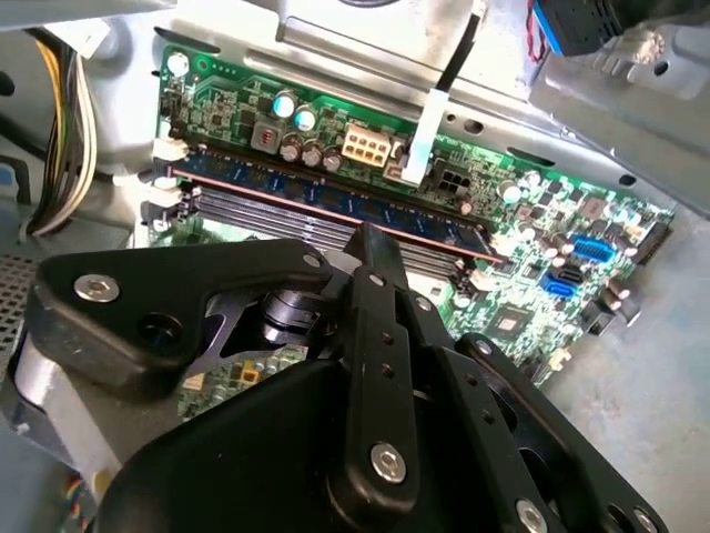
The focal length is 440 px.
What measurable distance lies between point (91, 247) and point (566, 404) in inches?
10.66

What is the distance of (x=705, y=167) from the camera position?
0.103m

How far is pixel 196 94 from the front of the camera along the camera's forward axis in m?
0.178

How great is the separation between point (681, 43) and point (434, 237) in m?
0.099

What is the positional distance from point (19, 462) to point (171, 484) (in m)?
0.149

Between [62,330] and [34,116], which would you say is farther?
[34,116]

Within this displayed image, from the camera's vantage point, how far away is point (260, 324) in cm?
10.6

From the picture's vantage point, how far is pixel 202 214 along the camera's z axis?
0.201m

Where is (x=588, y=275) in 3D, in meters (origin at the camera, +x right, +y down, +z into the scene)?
(0.125, 0.005, 0.232)

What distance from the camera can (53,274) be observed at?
6.8 cm

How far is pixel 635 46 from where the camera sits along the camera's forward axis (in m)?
0.120

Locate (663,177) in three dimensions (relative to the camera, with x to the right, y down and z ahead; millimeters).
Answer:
(82, -23, 115)

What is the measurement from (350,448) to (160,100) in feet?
0.545

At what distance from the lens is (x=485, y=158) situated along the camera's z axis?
0.197 meters

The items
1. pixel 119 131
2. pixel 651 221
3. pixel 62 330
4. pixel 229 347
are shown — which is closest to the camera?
pixel 62 330

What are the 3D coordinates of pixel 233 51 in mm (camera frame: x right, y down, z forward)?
(-49, -87, 177)

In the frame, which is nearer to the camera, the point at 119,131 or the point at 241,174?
the point at 241,174

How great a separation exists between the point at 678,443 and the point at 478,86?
0.596 ft

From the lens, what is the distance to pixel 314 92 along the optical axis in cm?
17.9

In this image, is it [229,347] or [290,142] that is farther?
[290,142]

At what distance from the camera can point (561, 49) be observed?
150mm

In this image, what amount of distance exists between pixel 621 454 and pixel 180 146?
252 millimetres

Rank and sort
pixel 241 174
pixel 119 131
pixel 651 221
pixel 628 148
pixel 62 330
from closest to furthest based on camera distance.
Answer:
pixel 62 330 < pixel 628 148 < pixel 241 174 < pixel 119 131 < pixel 651 221
